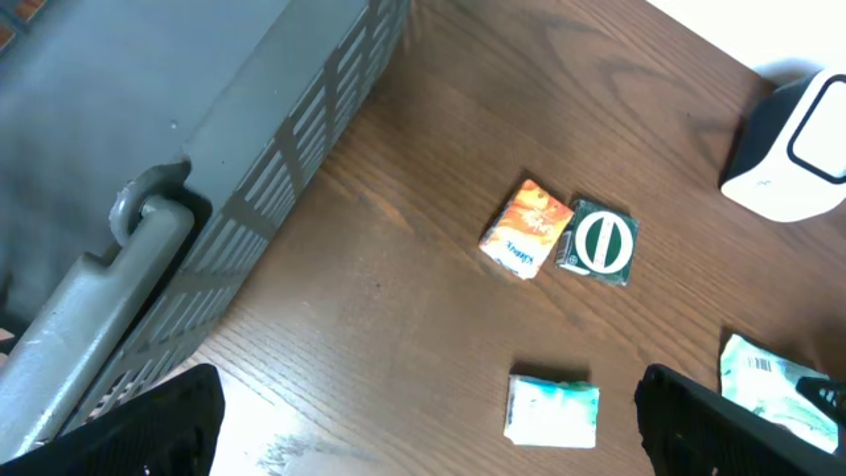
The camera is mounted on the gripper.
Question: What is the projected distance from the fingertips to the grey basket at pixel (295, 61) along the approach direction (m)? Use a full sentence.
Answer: Projected onto the approach axis, the distance from the fingertips to the grey basket at pixel (295, 61) comes to 0.12 metres.

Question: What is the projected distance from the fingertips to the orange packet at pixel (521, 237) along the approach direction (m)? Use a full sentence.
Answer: Projected onto the approach axis, the distance from the fingertips to the orange packet at pixel (521, 237) comes to 0.26 metres.

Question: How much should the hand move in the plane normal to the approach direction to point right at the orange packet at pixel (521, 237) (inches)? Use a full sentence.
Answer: To center the orange packet at pixel (521, 237) on the tool axis, the gripper moves 3 inches to the right and 4 inches down.

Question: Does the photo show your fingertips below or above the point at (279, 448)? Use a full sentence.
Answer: In the photo, the fingertips are above the point at (279, 448).

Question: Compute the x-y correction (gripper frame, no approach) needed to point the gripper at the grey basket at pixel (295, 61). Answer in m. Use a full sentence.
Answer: In gripper coordinates, pointing the fingers straight at the grey basket at pixel (295, 61) calls for a shift of 0.05 metres to the left and 0.06 metres up.

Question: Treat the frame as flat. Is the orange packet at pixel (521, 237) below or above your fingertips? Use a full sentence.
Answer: The orange packet at pixel (521, 237) appears above the fingertips in the frame.

